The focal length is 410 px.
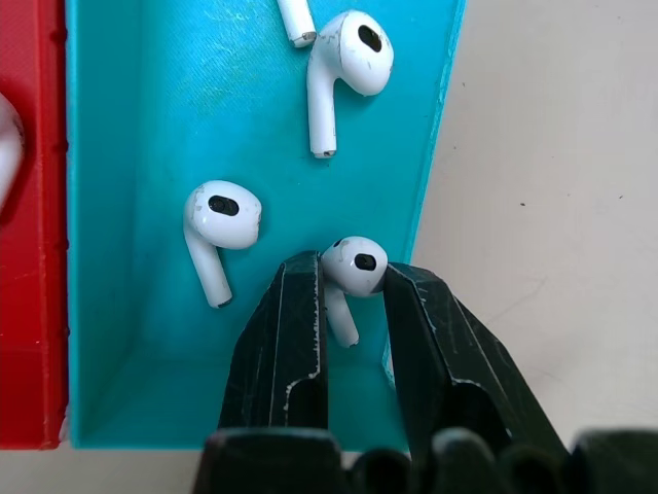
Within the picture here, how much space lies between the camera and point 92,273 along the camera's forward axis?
3.21 inches

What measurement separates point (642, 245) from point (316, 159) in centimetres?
10.6

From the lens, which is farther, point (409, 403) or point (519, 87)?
point (519, 87)

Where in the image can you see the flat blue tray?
(135, 133)

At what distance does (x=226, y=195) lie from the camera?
0.308 ft

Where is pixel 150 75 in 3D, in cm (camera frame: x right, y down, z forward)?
(-4.1, -4.0, 9.5)

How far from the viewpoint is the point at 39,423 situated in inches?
3.28

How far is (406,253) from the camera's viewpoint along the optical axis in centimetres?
11.6

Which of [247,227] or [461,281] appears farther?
[461,281]

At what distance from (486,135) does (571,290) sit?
5.9cm

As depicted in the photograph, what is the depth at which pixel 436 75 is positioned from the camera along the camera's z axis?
103 millimetres

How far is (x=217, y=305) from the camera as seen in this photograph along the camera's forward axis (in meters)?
0.105

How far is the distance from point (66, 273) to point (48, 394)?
26mm

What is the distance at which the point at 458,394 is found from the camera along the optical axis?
0.199ft

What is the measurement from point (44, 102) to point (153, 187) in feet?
0.117

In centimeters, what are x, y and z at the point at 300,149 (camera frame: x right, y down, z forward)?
(-0.6, -2.4, 10.4)

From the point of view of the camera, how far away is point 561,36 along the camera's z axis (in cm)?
10.5

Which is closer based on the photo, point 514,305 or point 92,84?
point 92,84
